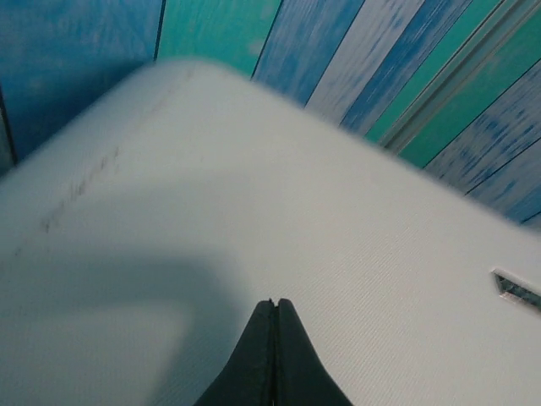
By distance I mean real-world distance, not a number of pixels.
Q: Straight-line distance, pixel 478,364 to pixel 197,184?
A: I'd say 0.130 m.
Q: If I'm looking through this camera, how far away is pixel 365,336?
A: I'd say 0.118 m.
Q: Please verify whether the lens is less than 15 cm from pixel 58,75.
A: no
